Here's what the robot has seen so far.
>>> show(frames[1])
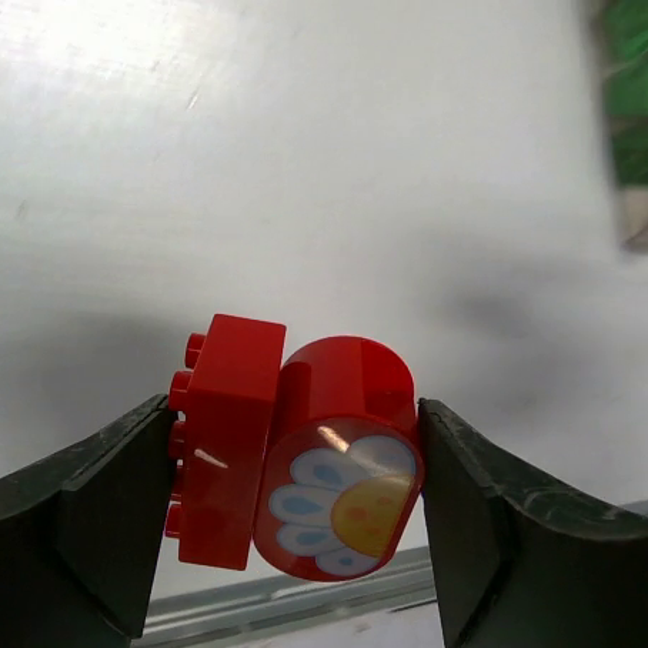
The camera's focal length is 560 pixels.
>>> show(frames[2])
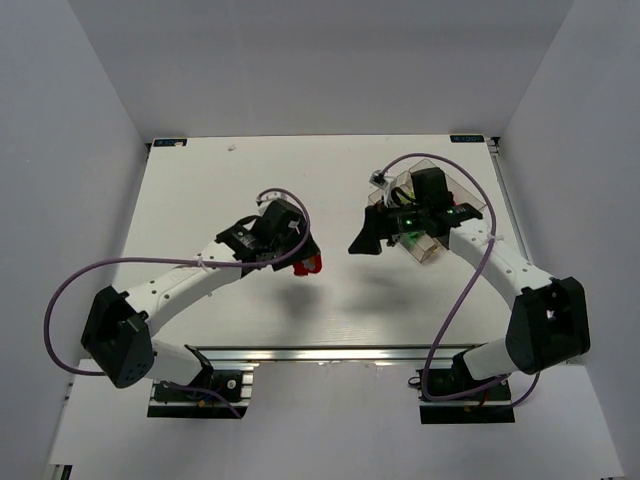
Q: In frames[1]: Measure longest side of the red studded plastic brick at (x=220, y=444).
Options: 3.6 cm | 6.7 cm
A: 6.7 cm
